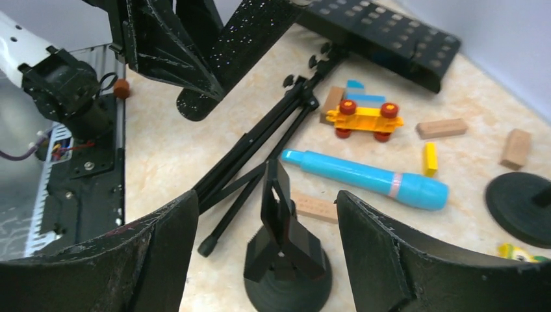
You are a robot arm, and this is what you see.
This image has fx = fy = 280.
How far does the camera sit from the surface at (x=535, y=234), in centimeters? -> 35.1 centimetres
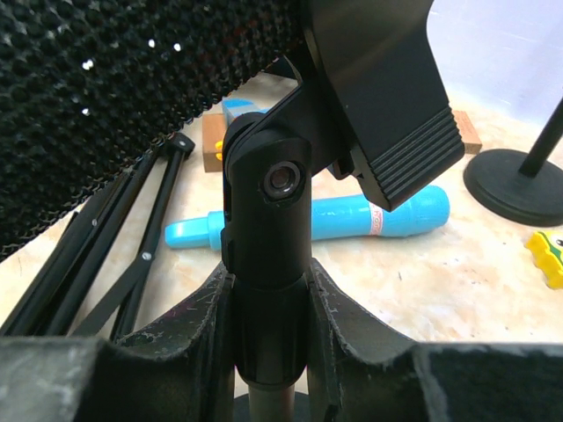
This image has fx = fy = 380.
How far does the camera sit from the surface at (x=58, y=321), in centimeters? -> 21.2 centimetres
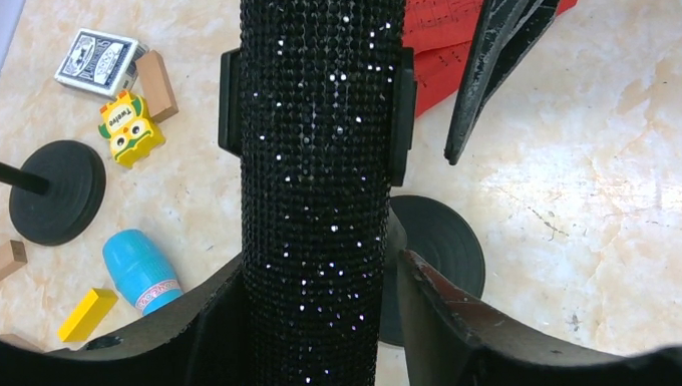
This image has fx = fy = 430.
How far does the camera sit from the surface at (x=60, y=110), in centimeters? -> 46.9 centimetres
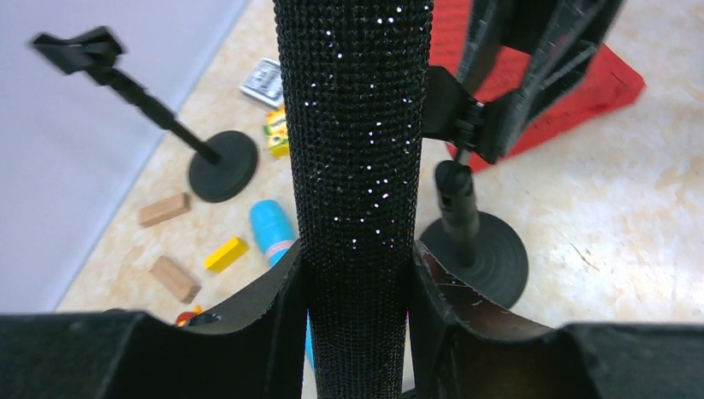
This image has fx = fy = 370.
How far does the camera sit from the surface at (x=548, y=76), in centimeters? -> 20.4 centimetres
